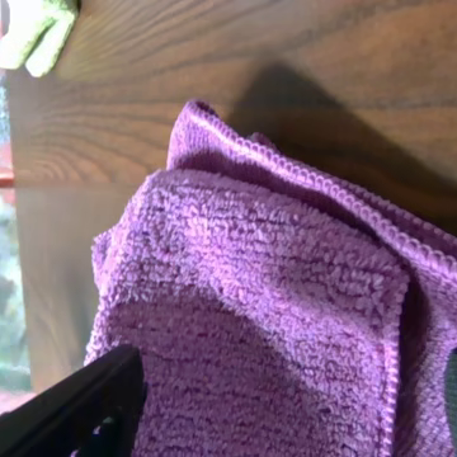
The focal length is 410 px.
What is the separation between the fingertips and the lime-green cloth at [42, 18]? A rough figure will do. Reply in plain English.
approx 0.40 m
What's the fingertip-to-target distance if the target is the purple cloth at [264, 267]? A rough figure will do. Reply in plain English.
0.03 m.
